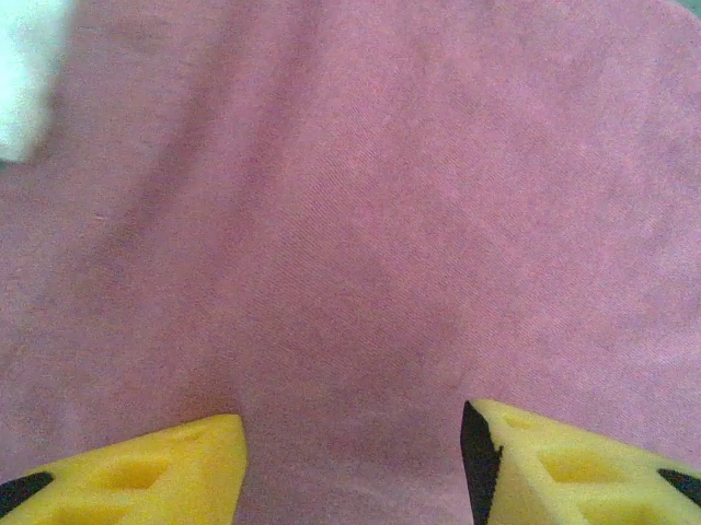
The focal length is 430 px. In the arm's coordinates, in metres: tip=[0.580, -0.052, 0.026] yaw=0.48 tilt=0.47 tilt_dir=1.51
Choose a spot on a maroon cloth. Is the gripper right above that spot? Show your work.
Maroon cloth: at (330, 221)
Spot straight below the gripper: (344, 412)
Gap right in the picture ≈ -0.003 m
Gap up in the picture ≈ 0.043 m
Picture right, in the arm's axes = (cos(yaw), sin(yaw)) = (cos(0.48), sin(0.48)) = (0.887, 0.462)
Picture up, in the arm's axes = (-sin(yaw), cos(yaw)) = (-0.462, 0.887)
Move = gap right × picture right + gap up × picture up = -0.003 × (0.887, 0.462) + 0.043 × (-0.462, 0.887) = (-0.023, 0.037) m
New position = tip + move = (0.580, -0.052) + (-0.023, 0.037) = (0.557, -0.015) m
Distance to move = √((-0.023)² + 0.037²) = 0.044 m
Lined up (within 0.02 m)? 0.044 ≥ 0.02, so no
